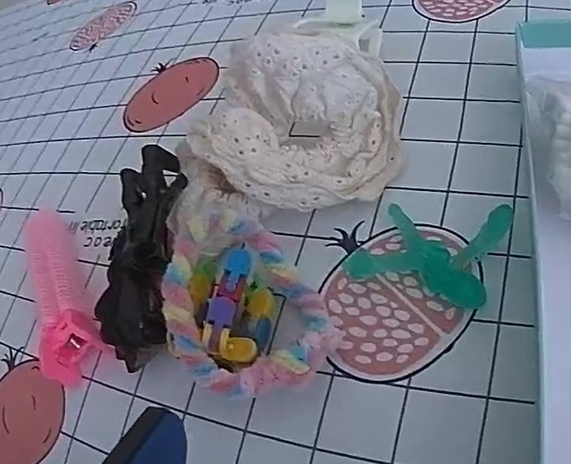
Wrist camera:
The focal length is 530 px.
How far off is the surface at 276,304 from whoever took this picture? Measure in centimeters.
Roughly 21.7 centimeters.
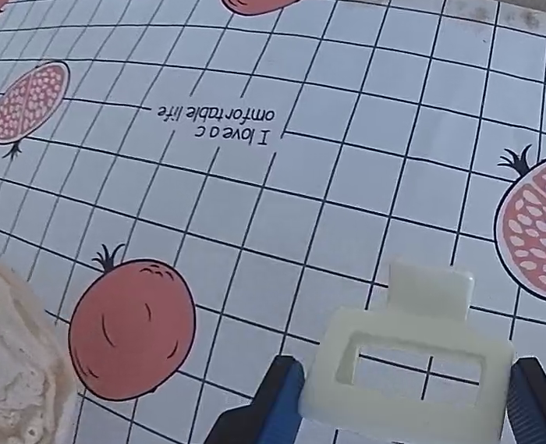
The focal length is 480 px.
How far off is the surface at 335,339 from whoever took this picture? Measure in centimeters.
Roughly 12.2 centimeters.
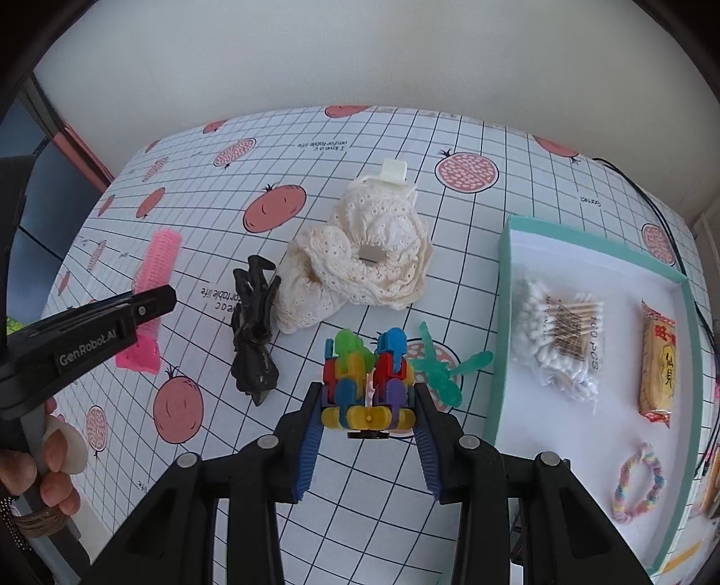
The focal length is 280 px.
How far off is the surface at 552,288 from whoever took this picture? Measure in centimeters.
Roughly 14.8 centimeters.
